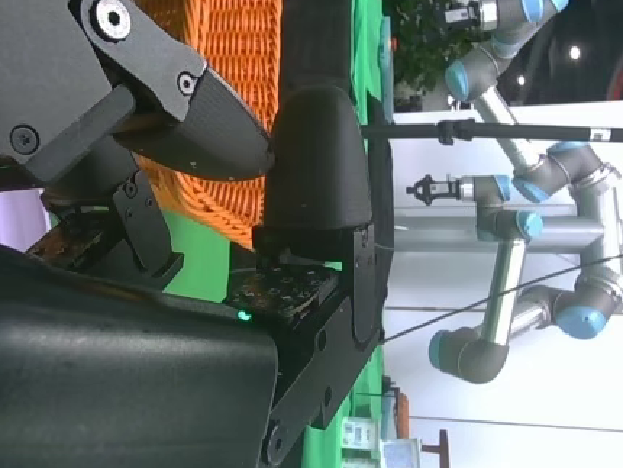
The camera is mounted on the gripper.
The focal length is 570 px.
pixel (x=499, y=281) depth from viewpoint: 1.416 meters
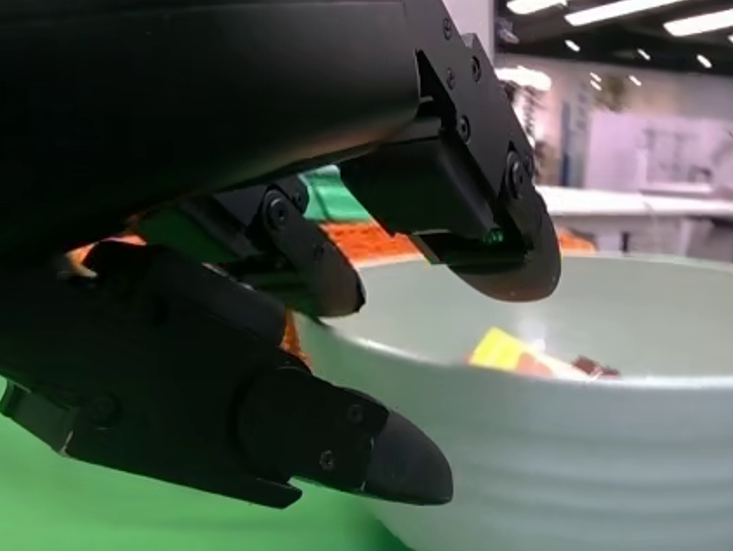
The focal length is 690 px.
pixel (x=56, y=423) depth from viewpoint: 0.098 meters
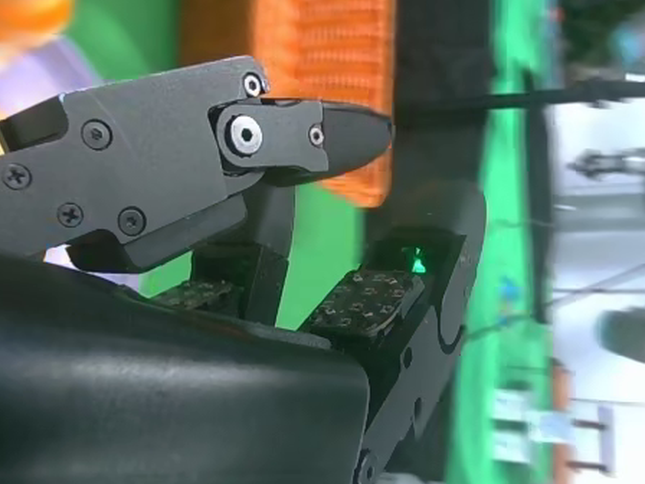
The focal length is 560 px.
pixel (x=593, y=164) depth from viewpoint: 1.357 meters
